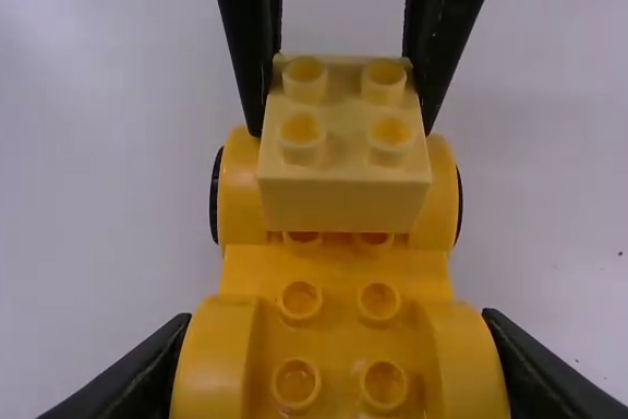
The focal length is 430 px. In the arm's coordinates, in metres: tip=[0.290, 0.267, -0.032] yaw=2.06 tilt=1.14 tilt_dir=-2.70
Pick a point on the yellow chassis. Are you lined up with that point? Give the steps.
Yellow chassis: at (335, 274)
Going straight down, the gripper lands at: (339, 336)
Offset right in the image ≈ -0.001 m
Offset up in the image ≈ 0.011 m
Image right, in the arm's axes = (cos(yaw), sin(yaw)) = (cos(2.06), sin(2.06)) = (-0.470, 0.883)
Image up, in the arm's axes = (-sin(yaw), cos(yaw)) = (-0.883, -0.470)
Move = offset right × image right + offset up × image up = -0.001 × (-0.470, 0.883) + 0.011 × (-0.883, -0.470) = (-0.009, -0.006) m
New position = tip + move = (0.290, 0.267) + (-0.009, -0.006) = (0.281, 0.261) m
Distance to move = √((-0.009)² + (-0.006)²) = 0.011 m
Lined up (within 0.02 m)? 0.011 < 0.02, so yes
